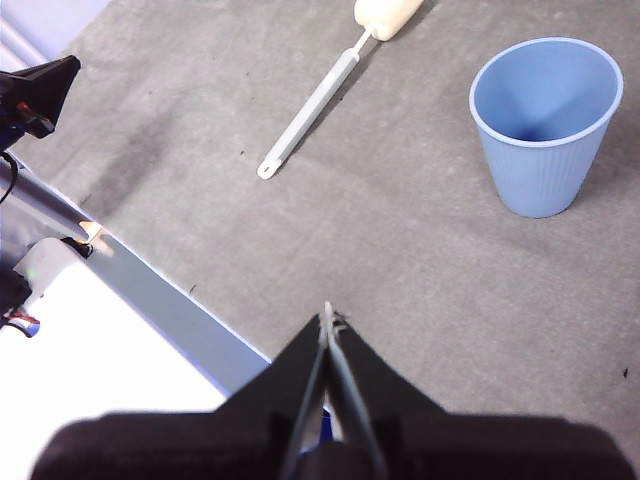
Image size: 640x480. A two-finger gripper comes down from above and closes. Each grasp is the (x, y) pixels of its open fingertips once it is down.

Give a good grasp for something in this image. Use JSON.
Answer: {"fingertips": [[467, 125], [624, 119]]}

